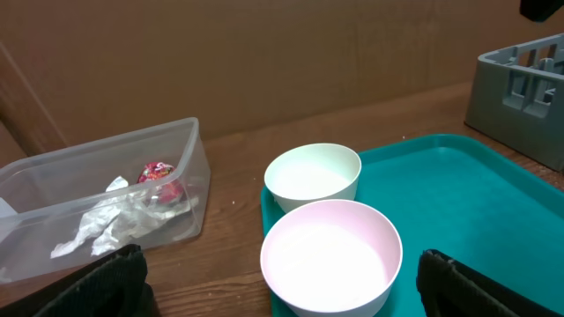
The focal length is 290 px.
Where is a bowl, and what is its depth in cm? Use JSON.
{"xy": [331, 251], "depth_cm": 28.1}
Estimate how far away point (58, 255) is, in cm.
35.0
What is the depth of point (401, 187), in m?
0.359
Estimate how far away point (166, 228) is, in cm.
34.7
